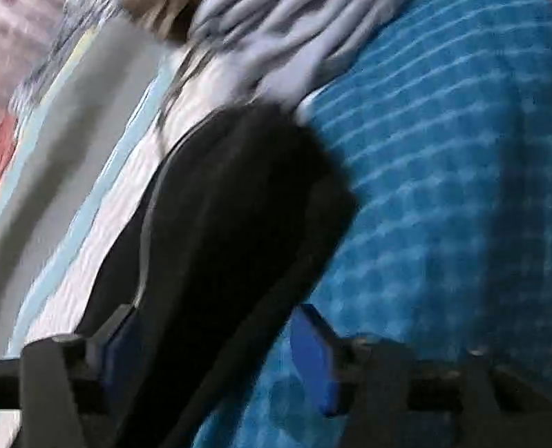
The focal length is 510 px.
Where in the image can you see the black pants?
(224,221)

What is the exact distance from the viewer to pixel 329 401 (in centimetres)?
8.9

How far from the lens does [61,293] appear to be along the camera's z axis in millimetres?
465

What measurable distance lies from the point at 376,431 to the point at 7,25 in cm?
150.0

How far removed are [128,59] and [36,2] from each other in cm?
84.7

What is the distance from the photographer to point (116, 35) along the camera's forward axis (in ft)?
2.190

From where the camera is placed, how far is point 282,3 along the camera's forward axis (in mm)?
251

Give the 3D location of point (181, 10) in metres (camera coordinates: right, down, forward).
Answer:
(-0.079, -0.184, 0.416)

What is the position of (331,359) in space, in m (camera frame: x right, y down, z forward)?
(0.011, 0.025, 0.095)

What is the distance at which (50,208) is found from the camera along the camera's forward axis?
0.684 metres

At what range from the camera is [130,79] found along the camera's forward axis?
64.8cm

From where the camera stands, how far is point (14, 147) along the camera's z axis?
0.814 meters

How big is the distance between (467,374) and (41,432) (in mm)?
68

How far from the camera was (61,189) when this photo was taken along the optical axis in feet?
2.249
